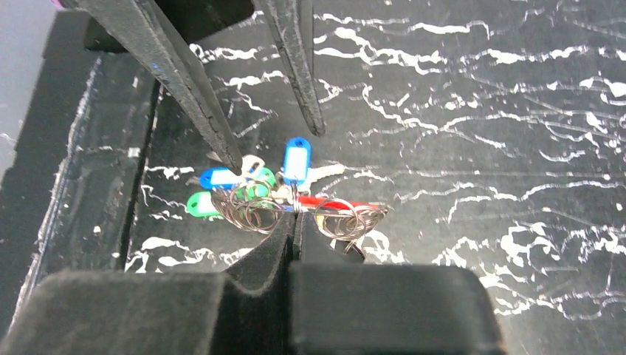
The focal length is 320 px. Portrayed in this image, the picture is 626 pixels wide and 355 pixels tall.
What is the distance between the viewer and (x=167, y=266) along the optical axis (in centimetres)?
26.0

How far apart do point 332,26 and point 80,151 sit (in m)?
0.278

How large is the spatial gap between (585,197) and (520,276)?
9.4cm

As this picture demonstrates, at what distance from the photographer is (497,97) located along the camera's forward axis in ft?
1.004

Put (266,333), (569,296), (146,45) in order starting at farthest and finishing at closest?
(569,296)
(146,45)
(266,333)

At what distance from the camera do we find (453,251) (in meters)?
0.259

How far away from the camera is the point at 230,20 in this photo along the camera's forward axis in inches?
6.38

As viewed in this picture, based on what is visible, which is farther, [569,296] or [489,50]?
[489,50]

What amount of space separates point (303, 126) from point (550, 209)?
0.740 ft

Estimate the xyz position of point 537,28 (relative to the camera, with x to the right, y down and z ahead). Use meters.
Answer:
(0.235, -0.160, 0.333)

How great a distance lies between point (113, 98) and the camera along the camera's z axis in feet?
1.039

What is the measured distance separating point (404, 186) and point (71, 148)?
308 millimetres

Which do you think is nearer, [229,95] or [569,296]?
[569,296]

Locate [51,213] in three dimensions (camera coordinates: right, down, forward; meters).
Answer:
(-0.229, 0.028, 0.276)

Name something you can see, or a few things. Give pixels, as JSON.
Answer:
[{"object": "keyring", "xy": [296, 205]}]

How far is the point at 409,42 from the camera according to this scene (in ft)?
1.080

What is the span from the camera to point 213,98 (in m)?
0.136

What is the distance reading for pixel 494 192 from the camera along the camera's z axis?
275 millimetres
